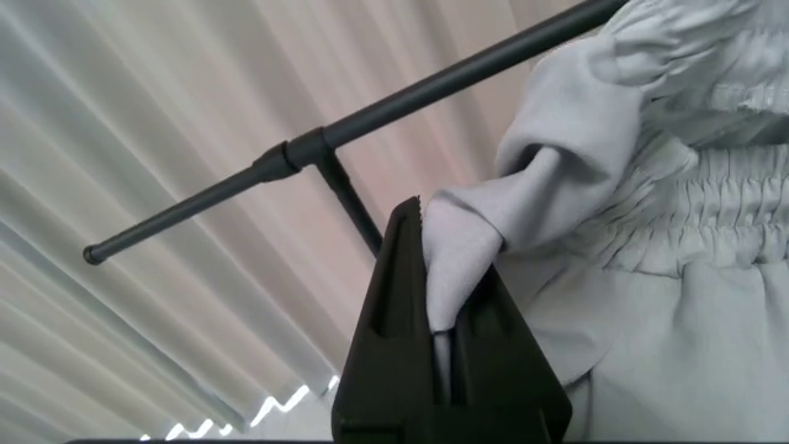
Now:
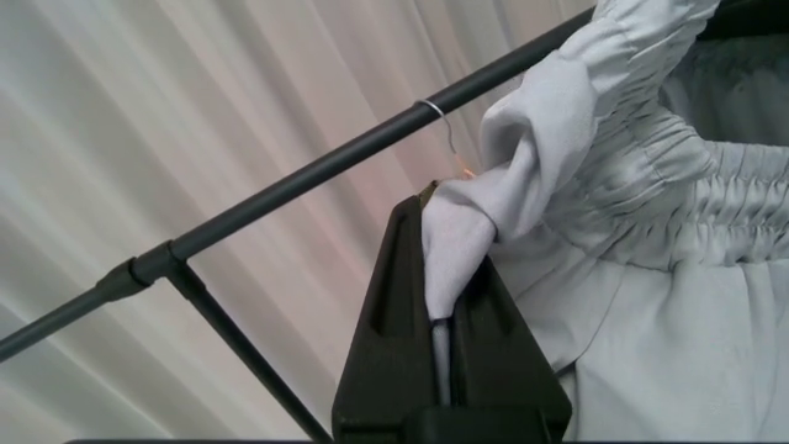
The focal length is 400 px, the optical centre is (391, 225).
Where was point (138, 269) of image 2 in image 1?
[291, 153]
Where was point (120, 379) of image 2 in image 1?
[241, 255]
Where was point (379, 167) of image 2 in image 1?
[507, 75]
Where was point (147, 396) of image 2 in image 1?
[261, 274]
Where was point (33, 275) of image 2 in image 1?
[175, 155]
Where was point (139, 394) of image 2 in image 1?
[256, 271]
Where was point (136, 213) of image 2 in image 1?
[261, 105]
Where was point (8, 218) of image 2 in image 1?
[155, 100]
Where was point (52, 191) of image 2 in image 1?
[190, 77]
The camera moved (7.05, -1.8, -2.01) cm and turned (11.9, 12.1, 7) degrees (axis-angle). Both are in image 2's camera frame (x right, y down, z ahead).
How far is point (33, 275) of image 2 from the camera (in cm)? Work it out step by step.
In image 1: (175, 155)
Lens distortion: too large to triangulate
Depth ~ 101.9 cm
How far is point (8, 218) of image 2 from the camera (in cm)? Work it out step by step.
In image 1: (155, 100)
Lens distortion: too large to triangulate
Depth ~ 96.6 cm
